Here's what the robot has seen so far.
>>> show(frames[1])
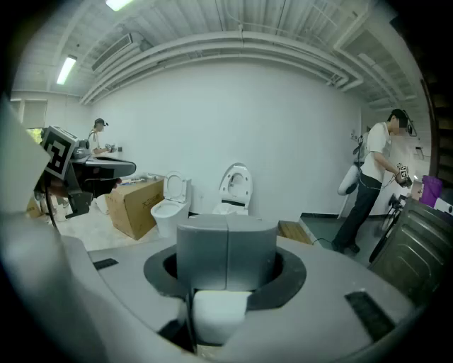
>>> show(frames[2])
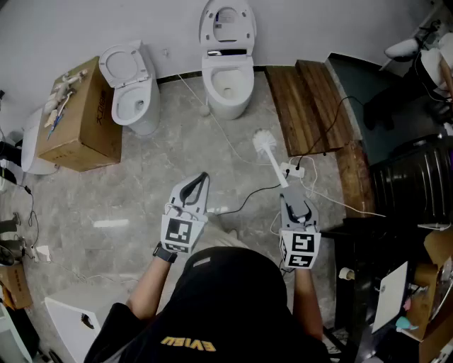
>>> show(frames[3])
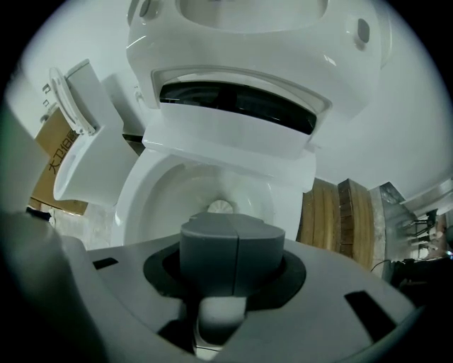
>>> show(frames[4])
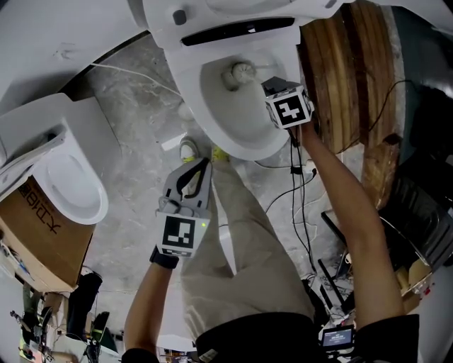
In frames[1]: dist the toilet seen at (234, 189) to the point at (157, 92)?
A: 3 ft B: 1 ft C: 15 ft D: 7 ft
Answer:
D
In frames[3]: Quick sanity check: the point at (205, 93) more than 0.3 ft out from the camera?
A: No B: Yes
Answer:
B
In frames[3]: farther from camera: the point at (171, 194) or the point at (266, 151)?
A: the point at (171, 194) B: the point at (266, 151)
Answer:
A
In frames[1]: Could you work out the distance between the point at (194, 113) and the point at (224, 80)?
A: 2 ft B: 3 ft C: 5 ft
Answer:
A
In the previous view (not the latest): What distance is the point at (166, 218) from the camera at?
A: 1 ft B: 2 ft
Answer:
A
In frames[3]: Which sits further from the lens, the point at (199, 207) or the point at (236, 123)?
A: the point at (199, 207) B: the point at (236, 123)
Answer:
A
